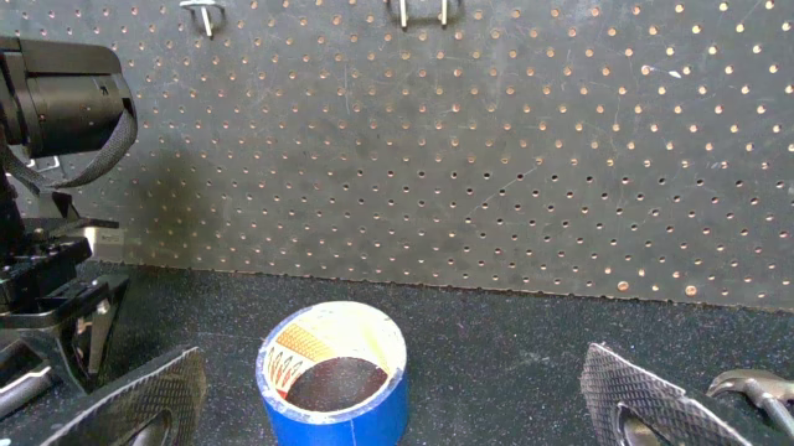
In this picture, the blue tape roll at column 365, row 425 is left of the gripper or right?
Left

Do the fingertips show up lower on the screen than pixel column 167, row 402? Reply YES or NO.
NO

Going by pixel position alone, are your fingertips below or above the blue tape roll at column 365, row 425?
Above

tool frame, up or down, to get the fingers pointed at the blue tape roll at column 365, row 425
Down

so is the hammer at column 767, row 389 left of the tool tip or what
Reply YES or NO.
NO

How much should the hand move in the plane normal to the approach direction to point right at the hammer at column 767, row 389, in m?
0.217 m to the right, then 0.123 m down

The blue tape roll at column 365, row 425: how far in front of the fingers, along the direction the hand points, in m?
0.060 m

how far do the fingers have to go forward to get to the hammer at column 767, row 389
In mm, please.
95 mm

